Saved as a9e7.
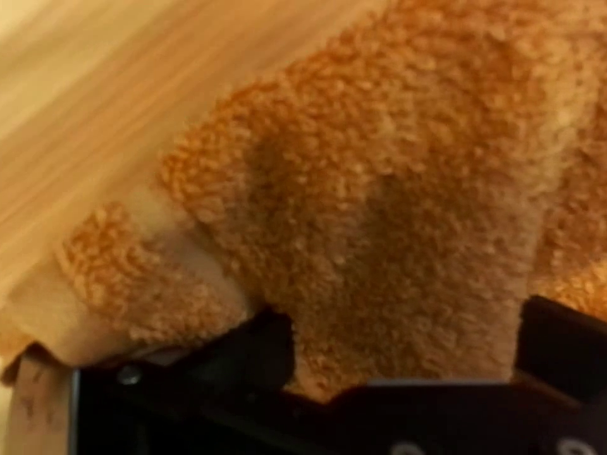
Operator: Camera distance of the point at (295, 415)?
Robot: around 3.2 inches
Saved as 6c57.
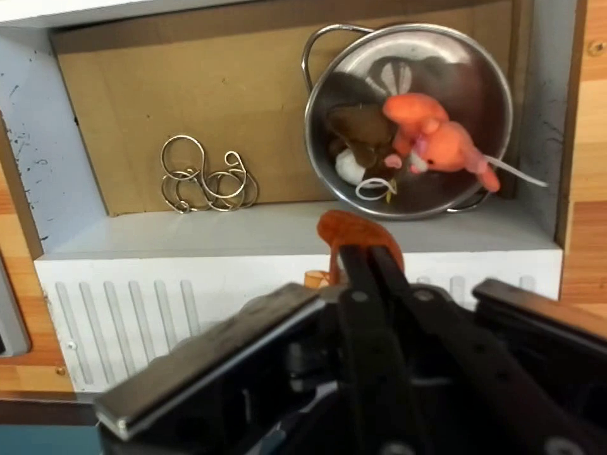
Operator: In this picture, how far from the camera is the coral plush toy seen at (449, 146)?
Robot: around 11.0 inches
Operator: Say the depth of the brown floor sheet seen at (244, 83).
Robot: around 13.0 inches
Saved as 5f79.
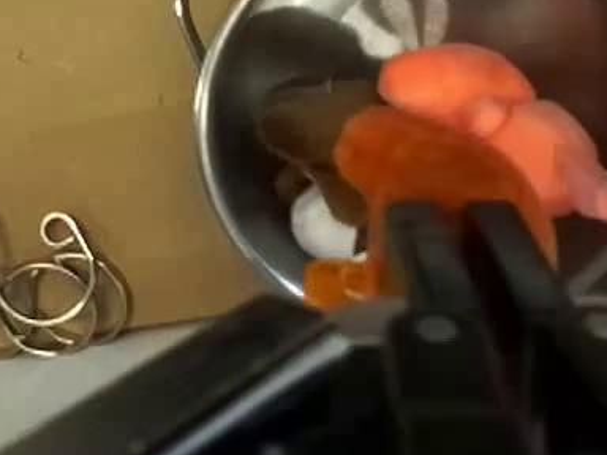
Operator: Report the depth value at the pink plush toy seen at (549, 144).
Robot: around 11.1 inches
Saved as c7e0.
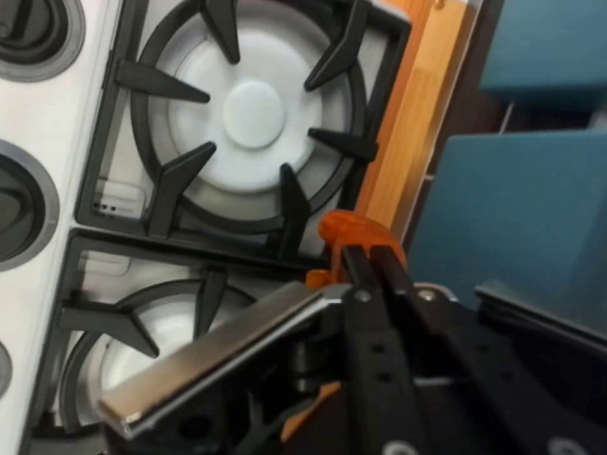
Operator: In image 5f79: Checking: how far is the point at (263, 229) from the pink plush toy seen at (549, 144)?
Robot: around 3.2 inches
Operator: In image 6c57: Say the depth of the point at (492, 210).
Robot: around 12.1 inches
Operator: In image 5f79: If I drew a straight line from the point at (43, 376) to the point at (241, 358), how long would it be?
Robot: around 10.6 inches
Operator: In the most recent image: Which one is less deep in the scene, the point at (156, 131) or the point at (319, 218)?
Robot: the point at (156, 131)
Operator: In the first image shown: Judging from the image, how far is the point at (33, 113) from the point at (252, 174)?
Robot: around 2.1 inches
